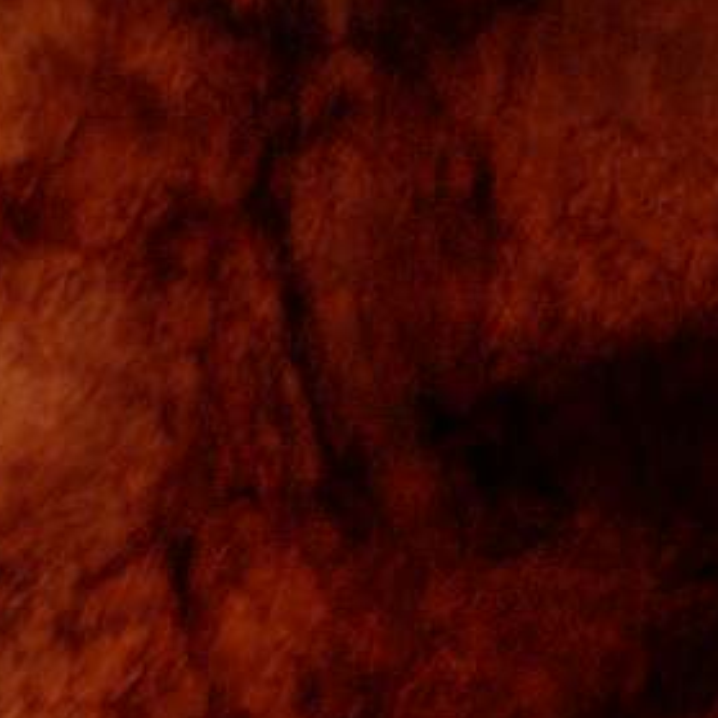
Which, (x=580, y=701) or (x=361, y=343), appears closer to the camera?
(x=580, y=701)

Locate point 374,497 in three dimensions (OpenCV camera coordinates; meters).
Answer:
(0.05, 0.39, 2.29)

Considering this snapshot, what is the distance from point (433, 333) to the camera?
7.18 ft

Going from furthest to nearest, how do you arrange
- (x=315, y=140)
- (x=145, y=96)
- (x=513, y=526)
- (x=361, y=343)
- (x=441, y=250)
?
(x=145, y=96), (x=315, y=140), (x=361, y=343), (x=441, y=250), (x=513, y=526)

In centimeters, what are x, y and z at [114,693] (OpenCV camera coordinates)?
(-79, 112, 278)

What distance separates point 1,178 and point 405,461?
6.87 ft

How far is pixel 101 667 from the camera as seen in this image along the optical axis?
2.86 meters

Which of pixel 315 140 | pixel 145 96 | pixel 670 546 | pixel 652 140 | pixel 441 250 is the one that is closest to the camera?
pixel 670 546

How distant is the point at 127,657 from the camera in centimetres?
280

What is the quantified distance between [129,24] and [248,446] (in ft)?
4.99

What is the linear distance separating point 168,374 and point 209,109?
91 centimetres

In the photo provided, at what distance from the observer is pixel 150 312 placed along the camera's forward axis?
336 centimetres

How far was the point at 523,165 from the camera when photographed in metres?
2.05

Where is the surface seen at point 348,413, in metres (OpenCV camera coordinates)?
(-0.02, 0.16, 2.36)

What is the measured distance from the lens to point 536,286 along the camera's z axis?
2.02 meters

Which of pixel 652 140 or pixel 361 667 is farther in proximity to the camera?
pixel 361 667

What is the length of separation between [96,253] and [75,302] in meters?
0.20

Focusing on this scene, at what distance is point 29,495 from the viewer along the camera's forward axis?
3428 mm

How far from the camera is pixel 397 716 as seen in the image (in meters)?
2.09

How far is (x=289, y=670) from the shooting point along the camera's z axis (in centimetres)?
237

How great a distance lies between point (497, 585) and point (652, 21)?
4.32 feet

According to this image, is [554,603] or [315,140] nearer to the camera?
[554,603]

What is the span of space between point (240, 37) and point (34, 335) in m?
1.37
